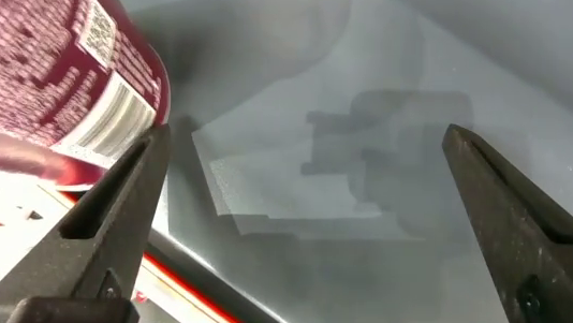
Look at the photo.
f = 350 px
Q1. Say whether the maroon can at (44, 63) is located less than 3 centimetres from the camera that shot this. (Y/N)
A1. N

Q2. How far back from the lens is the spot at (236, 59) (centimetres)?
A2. 14.5

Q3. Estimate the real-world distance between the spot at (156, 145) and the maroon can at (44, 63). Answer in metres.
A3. 0.048

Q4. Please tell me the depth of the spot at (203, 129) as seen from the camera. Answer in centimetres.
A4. 14.3

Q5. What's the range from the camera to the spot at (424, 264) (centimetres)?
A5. 13.9

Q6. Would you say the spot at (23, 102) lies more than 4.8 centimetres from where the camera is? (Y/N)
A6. Y

